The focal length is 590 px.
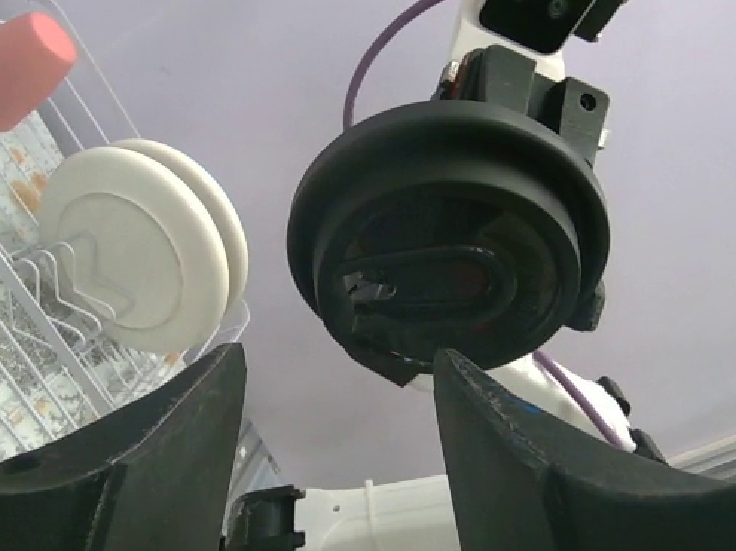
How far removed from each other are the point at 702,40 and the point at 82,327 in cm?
71.7

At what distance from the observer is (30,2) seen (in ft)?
2.314

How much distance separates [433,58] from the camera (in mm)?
684

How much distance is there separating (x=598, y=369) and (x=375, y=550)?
0.405 metres

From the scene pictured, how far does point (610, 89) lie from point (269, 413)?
1.930 feet

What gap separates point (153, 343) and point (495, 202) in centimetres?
47.5

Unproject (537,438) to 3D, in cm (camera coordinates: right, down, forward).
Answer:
(2.5, 2.4, 8.7)

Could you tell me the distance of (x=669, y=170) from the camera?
691 millimetres

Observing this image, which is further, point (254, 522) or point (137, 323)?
point (137, 323)

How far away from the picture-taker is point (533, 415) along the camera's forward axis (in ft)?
0.324

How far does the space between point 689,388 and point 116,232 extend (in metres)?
0.696

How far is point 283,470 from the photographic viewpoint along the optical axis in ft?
2.688

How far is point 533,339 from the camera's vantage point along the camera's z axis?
0.162 m

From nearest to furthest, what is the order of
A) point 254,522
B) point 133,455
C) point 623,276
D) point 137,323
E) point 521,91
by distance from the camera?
point 133,455 < point 521,91 < point 254,522 < point 137,323 < point 623,276

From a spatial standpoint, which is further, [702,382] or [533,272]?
[702,382]

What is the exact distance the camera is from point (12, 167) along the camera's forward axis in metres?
0.595

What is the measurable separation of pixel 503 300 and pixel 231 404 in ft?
0.245

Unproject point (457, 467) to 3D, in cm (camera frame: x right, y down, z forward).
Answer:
(1.8, 3.9, 11.8)

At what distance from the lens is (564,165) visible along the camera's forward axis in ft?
0.458

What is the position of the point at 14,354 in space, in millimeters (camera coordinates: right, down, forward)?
(-304, 68, 483)

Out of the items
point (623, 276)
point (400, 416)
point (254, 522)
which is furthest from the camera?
point (400, 416)

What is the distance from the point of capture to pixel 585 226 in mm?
148
